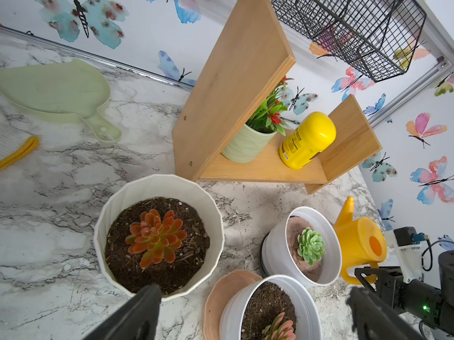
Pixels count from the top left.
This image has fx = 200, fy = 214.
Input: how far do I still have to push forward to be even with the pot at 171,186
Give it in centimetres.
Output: The pot at 171,186 is 18.6 centimetres ahead.
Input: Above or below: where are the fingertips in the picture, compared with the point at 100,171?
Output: The fingertips appear below the point at 100,171 in the picture.
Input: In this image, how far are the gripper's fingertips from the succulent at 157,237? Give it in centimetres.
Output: About 18.4 centimetres.
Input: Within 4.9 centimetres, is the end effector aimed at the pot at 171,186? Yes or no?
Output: no
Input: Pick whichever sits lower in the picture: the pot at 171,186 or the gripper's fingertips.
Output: The gripper's fingertips are lower in the picture.
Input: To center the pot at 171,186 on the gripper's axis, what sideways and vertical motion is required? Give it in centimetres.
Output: Move 11.6 centimetres left and 4.3 centimetres down.
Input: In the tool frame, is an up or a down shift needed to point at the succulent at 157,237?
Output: It's down.
